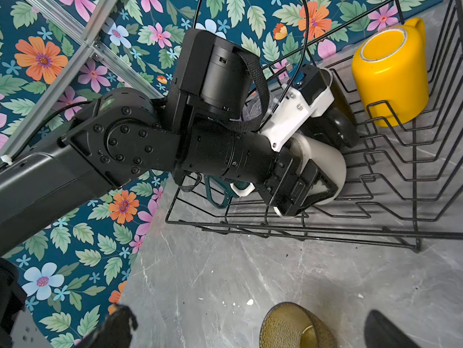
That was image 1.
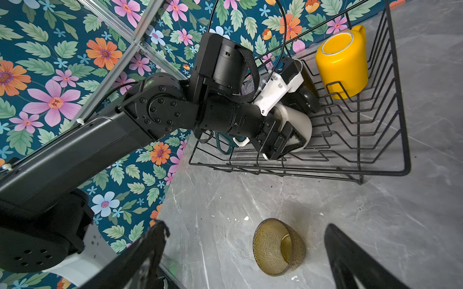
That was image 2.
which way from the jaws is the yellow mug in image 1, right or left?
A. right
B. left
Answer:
A
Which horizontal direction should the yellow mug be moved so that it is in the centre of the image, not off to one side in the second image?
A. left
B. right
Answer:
A
